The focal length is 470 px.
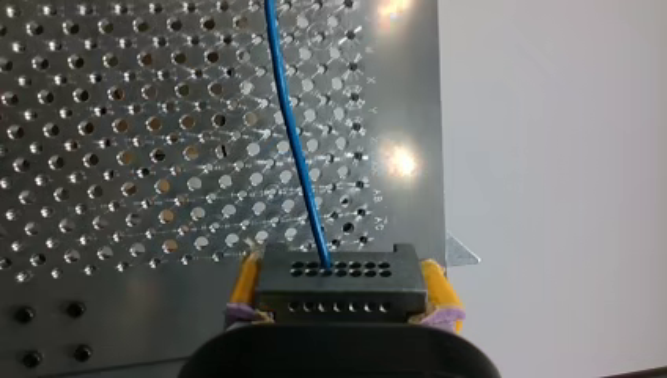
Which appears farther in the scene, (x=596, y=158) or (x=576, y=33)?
(x=596, y=158)

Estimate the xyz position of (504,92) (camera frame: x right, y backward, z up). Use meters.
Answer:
(0.124, -0.350, 0.081)

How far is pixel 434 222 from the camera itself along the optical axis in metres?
0.34

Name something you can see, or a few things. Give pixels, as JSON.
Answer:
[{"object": "dark connector block", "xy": [339, 279]}, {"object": "blue cable", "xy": [294, 142]}]

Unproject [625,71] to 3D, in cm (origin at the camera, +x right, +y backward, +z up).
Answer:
(22.3, -36.5, 10.0)

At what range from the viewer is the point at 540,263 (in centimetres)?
38.6

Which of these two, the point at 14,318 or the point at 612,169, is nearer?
the point at 14,318

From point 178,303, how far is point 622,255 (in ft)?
1.17

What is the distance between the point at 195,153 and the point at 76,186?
0.07 m

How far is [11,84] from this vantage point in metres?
0.28

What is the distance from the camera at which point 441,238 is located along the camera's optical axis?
344 mm

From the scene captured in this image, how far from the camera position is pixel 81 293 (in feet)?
1.01

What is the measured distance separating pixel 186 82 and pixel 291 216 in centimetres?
10.9

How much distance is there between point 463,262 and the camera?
1.206 ft

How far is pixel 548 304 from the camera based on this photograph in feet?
1.30

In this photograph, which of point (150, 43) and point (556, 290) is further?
point (556, 290)

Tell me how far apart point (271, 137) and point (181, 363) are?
0.17 m

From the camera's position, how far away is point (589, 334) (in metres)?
0.41
